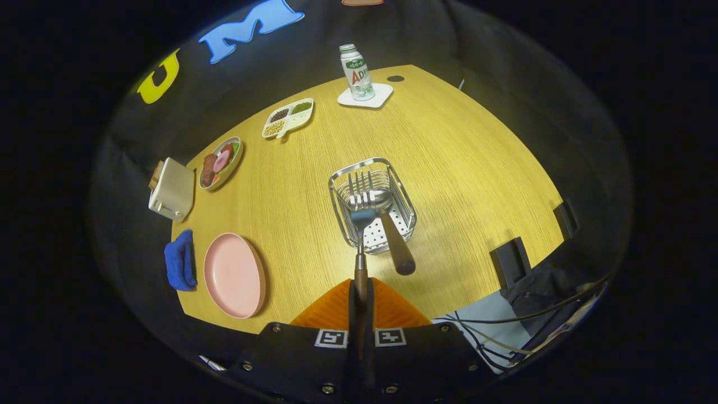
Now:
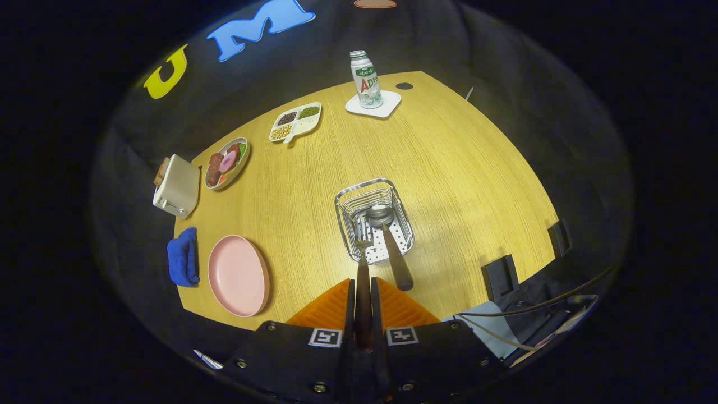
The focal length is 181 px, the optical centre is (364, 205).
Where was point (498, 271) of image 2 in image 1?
[509, 256]
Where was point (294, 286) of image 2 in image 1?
[292, 283]
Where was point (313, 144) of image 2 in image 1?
[306, 138]
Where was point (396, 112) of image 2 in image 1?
[389, 102]
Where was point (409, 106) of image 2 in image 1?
[402, 96]
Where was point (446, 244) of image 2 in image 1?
[451, 230]
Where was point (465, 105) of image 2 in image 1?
[457, 94]
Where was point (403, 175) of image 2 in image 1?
[400, 160]
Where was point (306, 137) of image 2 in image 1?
[299, 132]
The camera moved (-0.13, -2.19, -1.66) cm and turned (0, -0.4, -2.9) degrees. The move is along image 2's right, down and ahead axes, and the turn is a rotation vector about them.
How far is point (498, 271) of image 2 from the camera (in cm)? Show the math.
Match in image 1: (509, 256)
Lens distortion: too large to triangulate
Depth ≈ 19.9 cm
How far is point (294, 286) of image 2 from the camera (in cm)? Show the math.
Match in image 1: (292, 283)
Lens distortion: too large to triangulate
Depth ≈ 27.8 cm
